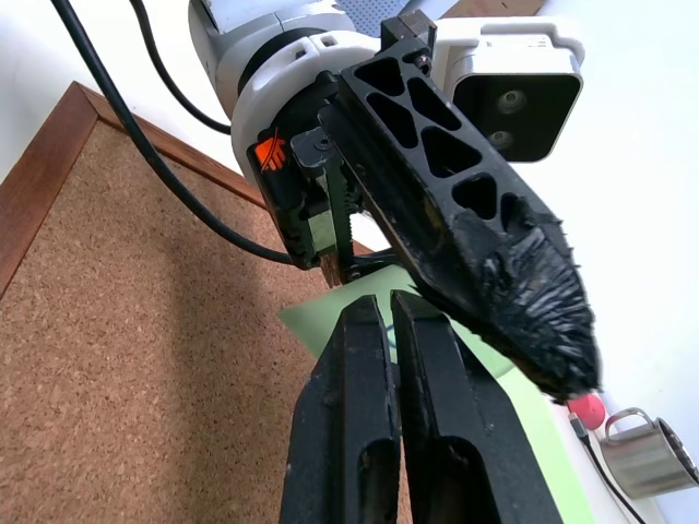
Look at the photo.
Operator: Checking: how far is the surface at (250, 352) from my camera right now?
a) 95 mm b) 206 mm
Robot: b
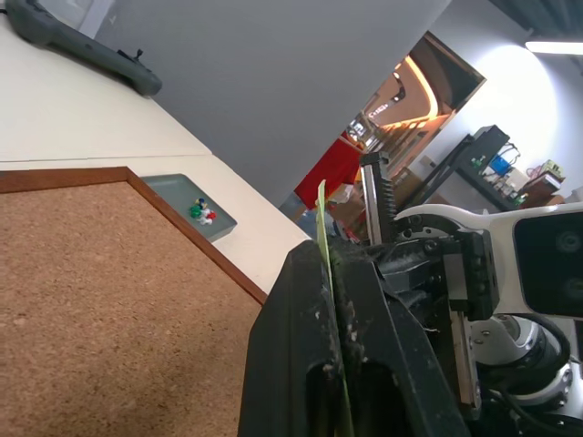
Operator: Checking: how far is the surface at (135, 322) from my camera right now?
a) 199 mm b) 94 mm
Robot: a
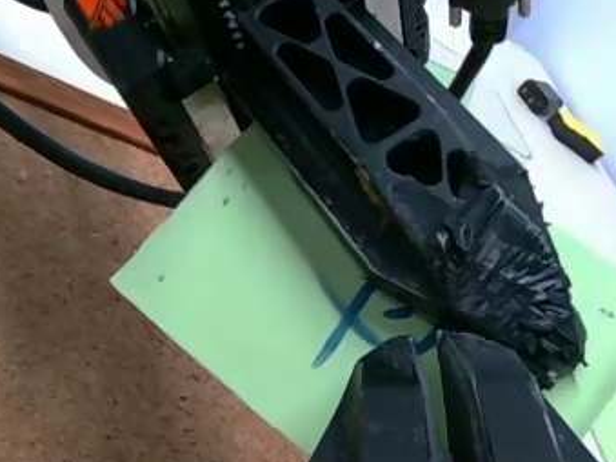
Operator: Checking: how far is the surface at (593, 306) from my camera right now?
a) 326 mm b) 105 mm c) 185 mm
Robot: b
